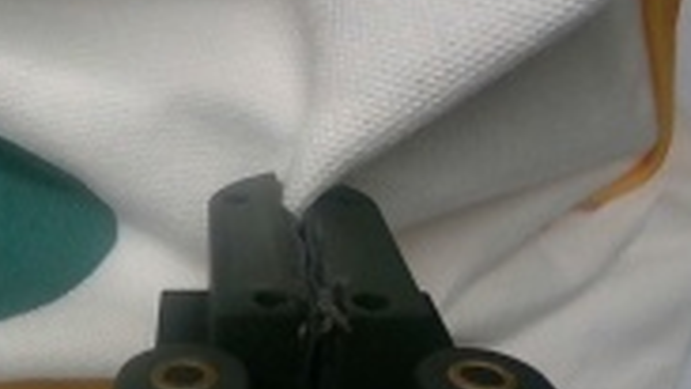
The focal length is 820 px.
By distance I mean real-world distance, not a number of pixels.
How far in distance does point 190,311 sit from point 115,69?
54 millimetres

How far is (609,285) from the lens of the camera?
0.173 m

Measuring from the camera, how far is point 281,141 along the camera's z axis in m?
0.117

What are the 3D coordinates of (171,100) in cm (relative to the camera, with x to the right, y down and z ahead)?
(-2.7, -1.5, 12.6)

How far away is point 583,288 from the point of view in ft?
0.561

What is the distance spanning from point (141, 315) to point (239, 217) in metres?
0.043

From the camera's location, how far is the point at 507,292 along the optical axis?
6.37 inches

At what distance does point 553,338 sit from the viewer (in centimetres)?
16.8

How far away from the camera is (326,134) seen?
0.336ft

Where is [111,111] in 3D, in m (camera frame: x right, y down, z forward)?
(-0.037, -0.013, 0.125)

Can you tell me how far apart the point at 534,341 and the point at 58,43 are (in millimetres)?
105

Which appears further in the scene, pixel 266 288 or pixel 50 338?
pixel 50 338

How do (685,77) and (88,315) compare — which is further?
(685,77)

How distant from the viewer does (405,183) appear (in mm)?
119

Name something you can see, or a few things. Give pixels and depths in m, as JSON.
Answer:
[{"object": "fabric", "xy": [198, 5], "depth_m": 0.129}]

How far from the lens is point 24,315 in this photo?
0.141 m

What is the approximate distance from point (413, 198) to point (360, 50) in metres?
0.028
